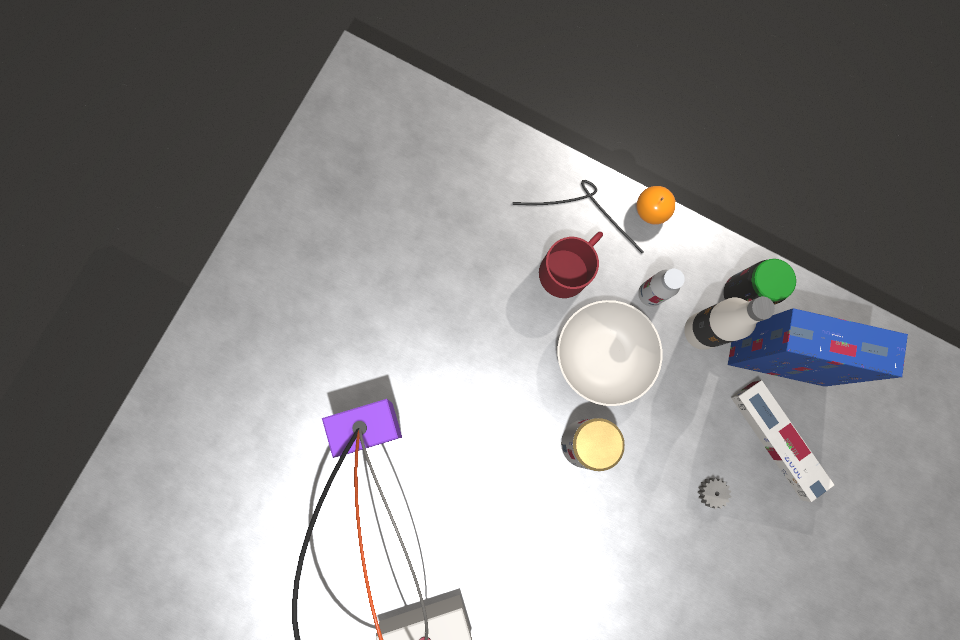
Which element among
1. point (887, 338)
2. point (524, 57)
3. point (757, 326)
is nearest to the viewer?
point (887, 338)

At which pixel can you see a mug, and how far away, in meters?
[569, 266], 1.243 meters

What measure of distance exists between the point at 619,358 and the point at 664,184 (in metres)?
0.995

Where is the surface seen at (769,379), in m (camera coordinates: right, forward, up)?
(0.459, 1.241, -0.094)

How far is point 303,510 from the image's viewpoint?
1.169 meters

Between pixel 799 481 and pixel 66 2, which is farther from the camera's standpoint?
pixel 66 2

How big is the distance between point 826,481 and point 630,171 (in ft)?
3.642

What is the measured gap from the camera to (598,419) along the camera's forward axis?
1107 mm

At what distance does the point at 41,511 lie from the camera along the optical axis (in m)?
1.873

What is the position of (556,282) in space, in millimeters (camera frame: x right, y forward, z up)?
(113, 1159, 56)

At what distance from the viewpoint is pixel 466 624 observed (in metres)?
1.072

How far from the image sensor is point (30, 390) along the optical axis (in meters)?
1.912

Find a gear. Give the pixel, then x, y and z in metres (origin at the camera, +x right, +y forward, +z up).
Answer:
[714, 493], at (0.355, 1.186, -0.263)

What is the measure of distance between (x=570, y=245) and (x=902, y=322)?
0.560 m

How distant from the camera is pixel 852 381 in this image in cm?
114.6

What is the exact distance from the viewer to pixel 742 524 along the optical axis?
1.205 metres

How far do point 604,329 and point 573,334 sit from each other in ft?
0.177

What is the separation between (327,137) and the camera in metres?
1.254

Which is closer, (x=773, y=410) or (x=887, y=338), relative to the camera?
(x=887, y=338)
